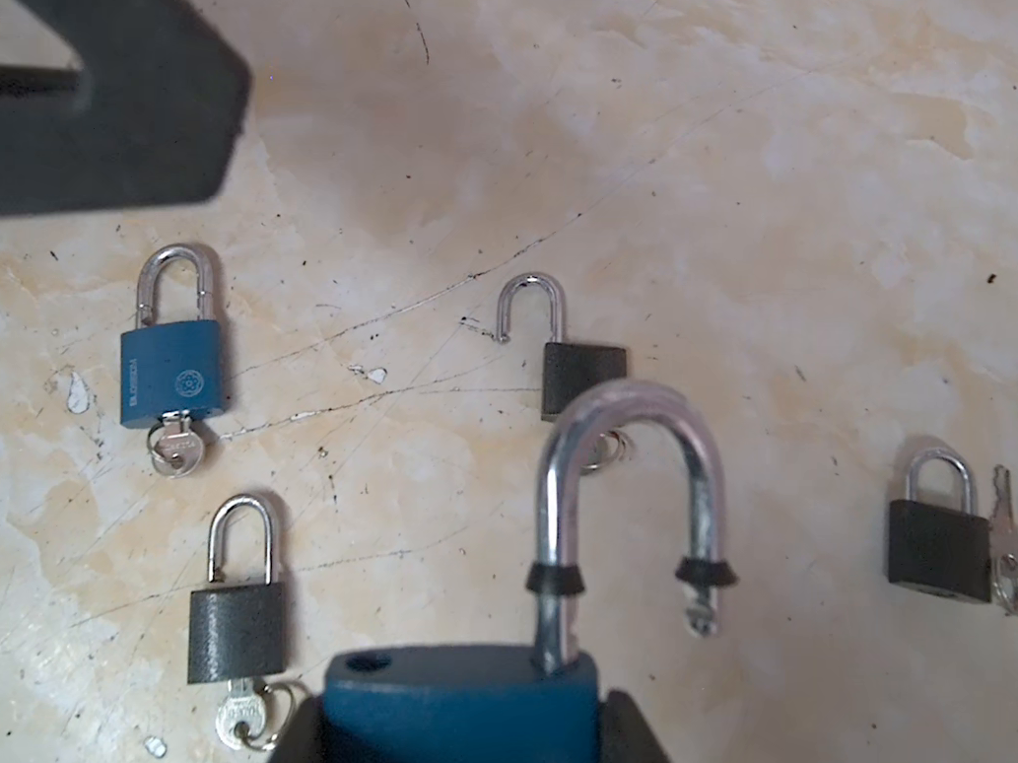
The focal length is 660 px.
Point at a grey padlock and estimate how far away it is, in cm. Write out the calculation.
Location: (237, 613)
Edge pixels: (196, 589), (285, 589)
Span in pixels = 285 − 196 = 89 px
Physical span ≈ 3.0 cm
Depth = focal length × physical span / span in pixels = 660 × 3.0 / 89 = 22.2 cm
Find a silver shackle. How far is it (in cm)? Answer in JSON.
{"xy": [560, 577], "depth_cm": 9.1}
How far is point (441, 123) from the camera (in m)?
0.304
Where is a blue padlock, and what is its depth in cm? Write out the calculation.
Location: (172, 355)
Edge pixels: (170, 474), (176, 244)
Span in pixels = √((176 − 170)² + (474 − 244)²) = 230 px
Physical span ≈ 9.0 cm
Depth = focal length × physical span / span in pixels = 660 × 9.0 / 230 = 25.8 cm
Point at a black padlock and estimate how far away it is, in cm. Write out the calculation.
Location: (934, 539)
Edge pixels: (940, 447), (940, 594)
Span in pixels = 594 − 447 = 147 px
Physical span ≈ 5.4 cm
Depth = focal length × physical span / span in pixels = 660 × 5.4 / 147 = 24.2 cm
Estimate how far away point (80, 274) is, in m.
0.279
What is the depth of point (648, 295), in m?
0.277
